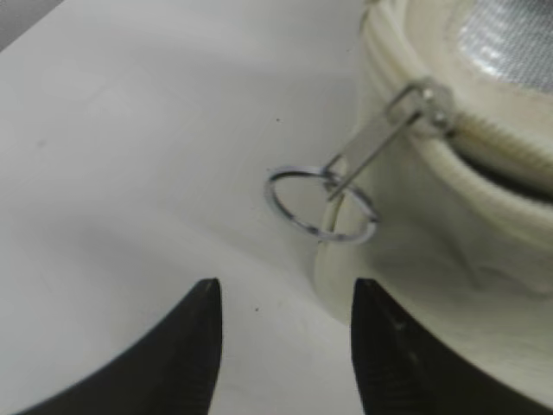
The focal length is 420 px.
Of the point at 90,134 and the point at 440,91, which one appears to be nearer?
the point at 440,91

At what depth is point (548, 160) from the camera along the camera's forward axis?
0.239 ft

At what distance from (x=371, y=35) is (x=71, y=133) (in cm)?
22.0

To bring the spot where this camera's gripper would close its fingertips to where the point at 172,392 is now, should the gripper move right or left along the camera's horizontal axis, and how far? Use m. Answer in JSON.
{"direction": "left", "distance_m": 0.020}

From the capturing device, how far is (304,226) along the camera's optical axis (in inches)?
8.72

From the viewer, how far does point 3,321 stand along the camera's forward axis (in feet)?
0.667

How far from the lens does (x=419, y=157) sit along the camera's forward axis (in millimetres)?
90

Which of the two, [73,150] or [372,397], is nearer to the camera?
[372,397]

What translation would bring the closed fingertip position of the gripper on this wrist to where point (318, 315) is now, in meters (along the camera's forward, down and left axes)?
(0.078, 0.021, -0.017)

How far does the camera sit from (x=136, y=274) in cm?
21.2

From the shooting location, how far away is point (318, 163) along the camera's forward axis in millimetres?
240

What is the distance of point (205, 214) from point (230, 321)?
0.191ft

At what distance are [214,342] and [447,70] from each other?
0.084m

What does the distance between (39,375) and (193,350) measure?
142mm

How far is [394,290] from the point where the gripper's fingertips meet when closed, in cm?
4.8

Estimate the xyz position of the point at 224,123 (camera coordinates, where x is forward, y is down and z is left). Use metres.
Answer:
(0.258, -0.043, 0.032)

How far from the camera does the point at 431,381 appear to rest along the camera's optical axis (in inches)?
2.80

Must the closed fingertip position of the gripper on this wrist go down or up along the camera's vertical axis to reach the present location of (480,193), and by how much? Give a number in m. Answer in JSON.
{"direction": "up", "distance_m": 0.035}

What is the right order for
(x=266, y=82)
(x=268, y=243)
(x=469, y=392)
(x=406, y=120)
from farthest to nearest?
(x=266, y=82) → (x=268, y=243) → (x=406, y=120) → (x=469, y=392)

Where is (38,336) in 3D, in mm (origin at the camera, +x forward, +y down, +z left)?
(199, 66, 110)

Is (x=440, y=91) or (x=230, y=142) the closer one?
(x=440, y=91)

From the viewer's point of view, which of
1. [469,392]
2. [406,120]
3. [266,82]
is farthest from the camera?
[266,82]

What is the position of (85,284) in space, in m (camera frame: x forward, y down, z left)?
(0.211, 0.045, 0.094)

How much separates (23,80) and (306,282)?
23.0 cm

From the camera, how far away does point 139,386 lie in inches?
2.71

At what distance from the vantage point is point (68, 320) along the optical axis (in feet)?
0.663

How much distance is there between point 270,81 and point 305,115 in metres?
0.035
